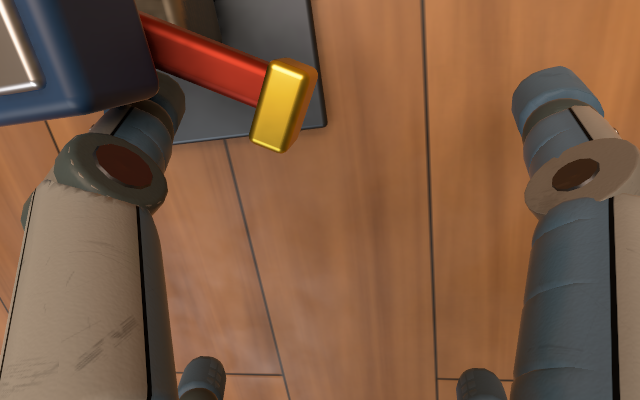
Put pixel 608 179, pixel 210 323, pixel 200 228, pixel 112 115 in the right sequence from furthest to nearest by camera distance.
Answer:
pixel 210 323 > pixel 200 228 > pixel 112 115 > pixel 608 179

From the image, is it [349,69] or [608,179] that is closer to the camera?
[608,179]

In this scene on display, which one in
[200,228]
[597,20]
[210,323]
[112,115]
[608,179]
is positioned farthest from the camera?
[210,323]

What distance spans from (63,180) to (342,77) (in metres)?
0.125

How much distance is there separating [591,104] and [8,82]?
0.138m

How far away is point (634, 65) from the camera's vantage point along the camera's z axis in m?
0.147

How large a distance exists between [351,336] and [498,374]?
90mm

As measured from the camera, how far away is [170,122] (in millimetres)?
110

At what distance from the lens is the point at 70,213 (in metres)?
0.063

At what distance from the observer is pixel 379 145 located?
0.578 feet

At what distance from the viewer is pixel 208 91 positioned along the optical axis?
17.4 cm

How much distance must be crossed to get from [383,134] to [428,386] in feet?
0.543

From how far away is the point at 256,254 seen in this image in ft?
0.698

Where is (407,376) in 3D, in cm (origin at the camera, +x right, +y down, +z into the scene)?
(5.6, 11.2, 23.2)

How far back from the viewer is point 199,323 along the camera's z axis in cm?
24.2

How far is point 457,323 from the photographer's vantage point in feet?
0.689

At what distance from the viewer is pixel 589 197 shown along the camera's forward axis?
66mm

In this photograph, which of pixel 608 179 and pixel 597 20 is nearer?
pixel 608 179

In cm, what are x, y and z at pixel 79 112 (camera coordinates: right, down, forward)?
(-4.9, -1.8, 7.4)

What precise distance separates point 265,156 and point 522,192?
0.127 metres

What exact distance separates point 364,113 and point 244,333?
0.161m

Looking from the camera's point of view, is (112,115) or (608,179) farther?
(112,115)

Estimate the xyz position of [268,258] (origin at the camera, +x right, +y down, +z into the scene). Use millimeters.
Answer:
(-30, 34, 213)
